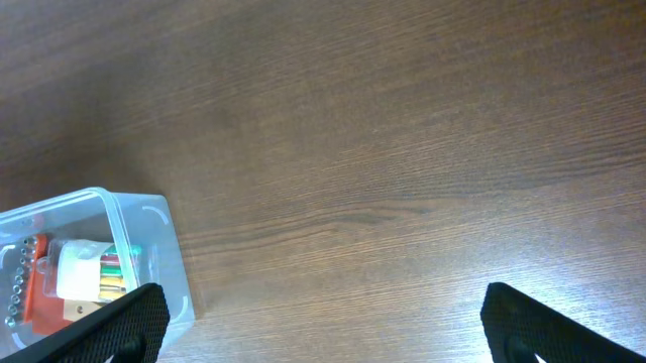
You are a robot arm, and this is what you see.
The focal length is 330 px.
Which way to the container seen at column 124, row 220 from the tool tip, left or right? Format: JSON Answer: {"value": "left"}
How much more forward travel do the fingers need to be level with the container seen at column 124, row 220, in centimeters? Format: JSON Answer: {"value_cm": 19.7}
